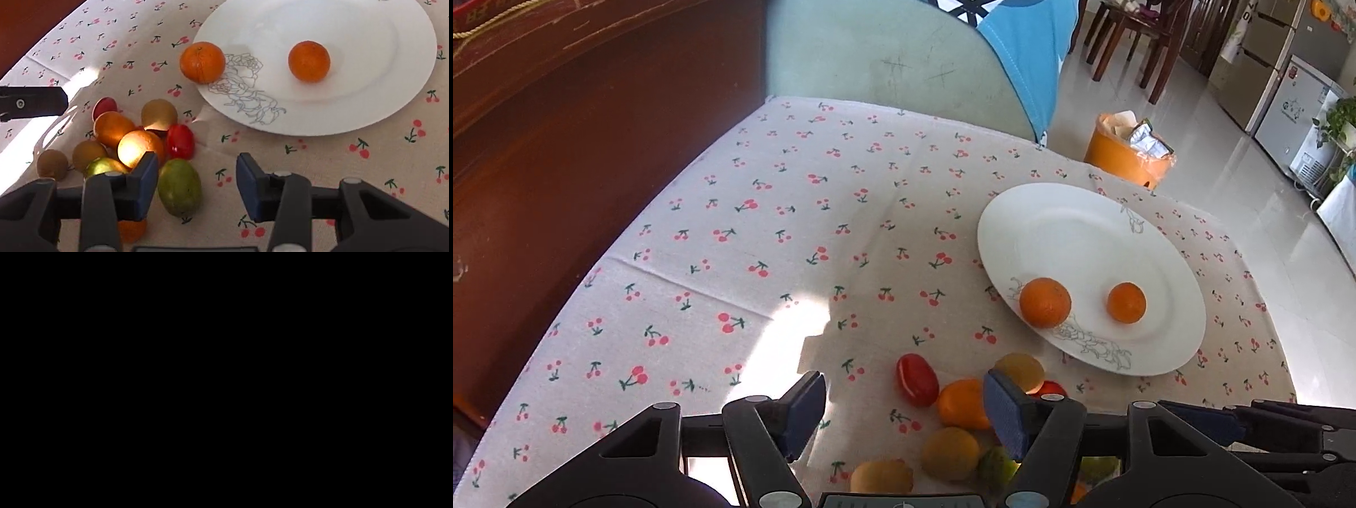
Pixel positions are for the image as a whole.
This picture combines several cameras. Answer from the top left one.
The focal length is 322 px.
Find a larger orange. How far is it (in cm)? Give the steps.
Position in the image: (202, 62)
Opposite edges: (182, 52), (223, 73)
Size in pixels = sqrt((223 - 182)**2 + (73 - 52)**2) = 46 px
True size ~ 3.5 cm
Distance = focal length * true size / size in pixels = 322 * 3.5 / 46 = 24.5 cm
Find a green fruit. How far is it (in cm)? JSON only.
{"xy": [180, 186], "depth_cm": 17.8}
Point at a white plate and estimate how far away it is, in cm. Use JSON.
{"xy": [388, 35], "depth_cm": 22.3}
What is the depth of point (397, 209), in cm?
6.5
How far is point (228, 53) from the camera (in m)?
0.271
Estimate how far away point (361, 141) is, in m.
0.179
